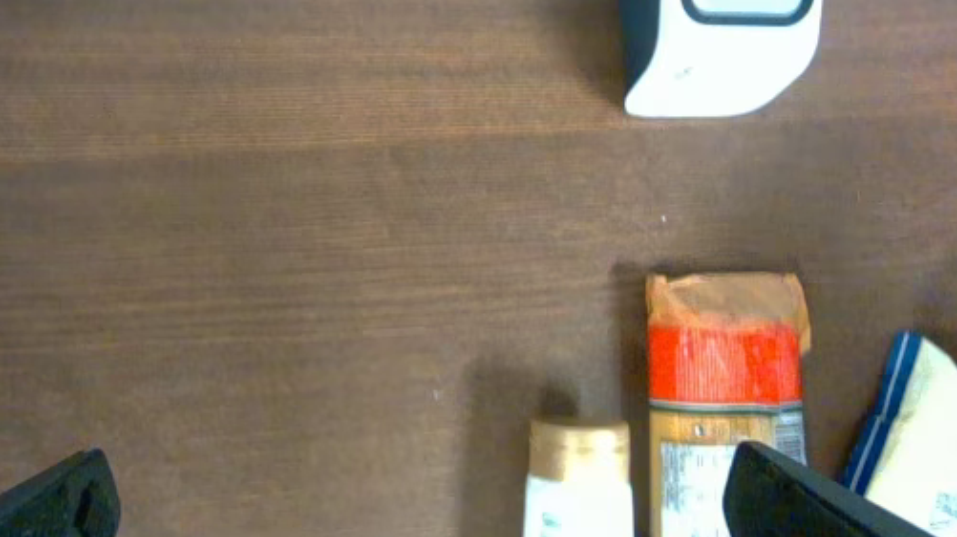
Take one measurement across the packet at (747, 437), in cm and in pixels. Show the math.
True size ≈ 8.3 cm
Endpoints: (650, 439), (803, 437)
Size in the image = sqrt((803 - 650)^2 + (439 - 437)^2) = 153 px
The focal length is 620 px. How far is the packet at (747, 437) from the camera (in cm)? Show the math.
Distance = focal length * true size / size in the image = 620 * 8.3 / 153 = 33.6 cm
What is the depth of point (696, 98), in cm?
34.8
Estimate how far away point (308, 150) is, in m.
0.340
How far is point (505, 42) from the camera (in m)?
0.364
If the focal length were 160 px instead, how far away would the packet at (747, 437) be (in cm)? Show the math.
Distance = focal length * true size / size in the image = 160 * 8.3 / 153 = 8.7 cm
